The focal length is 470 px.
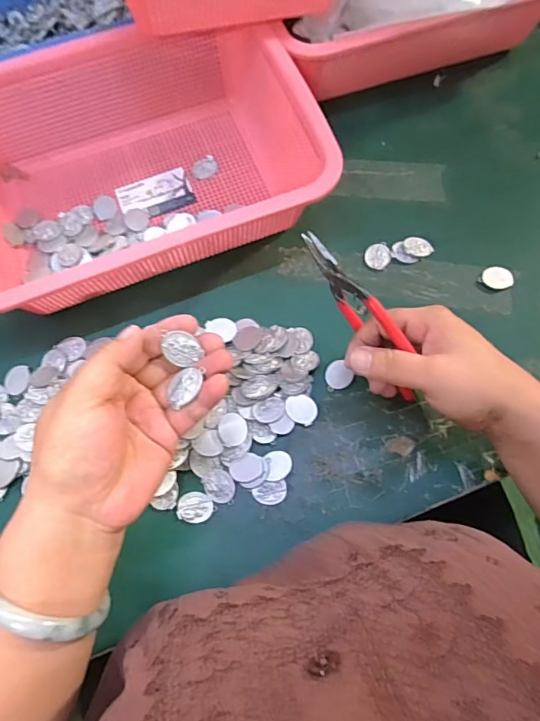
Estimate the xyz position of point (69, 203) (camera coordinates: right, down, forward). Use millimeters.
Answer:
(-187, -147, 435)

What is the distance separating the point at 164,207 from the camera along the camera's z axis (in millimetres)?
436

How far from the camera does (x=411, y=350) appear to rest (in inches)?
11.58

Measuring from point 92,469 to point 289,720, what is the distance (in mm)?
132

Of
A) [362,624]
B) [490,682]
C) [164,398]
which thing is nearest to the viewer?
[490,682]

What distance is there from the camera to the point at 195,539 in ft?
1.10

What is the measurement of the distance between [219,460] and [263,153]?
0.941 feet

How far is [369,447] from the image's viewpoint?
1.167 ft

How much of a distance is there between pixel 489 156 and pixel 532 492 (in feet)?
1.04

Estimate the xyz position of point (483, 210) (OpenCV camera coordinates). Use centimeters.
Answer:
(19.4, -13.6, 42.3)

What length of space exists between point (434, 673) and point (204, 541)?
0.645 ft

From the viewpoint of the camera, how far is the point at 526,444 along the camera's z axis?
28.7 centimetres

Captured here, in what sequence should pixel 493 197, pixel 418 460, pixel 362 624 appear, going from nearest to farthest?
pixel 362 624
pixel 418 460
pixel 493 197

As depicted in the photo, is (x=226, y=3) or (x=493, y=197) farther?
(x=493, y=197)

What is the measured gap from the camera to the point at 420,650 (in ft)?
0.59

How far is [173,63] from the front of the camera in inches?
17.07

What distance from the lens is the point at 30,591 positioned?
0.22 metres

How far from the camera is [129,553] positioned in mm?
329

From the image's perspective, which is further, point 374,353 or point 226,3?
point 226,3

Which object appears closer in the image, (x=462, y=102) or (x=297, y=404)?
(x=297, y=404)

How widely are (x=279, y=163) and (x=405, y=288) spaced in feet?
0.53

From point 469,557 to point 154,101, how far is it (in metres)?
0.47

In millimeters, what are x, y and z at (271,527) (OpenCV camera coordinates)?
(1, 121, 338)
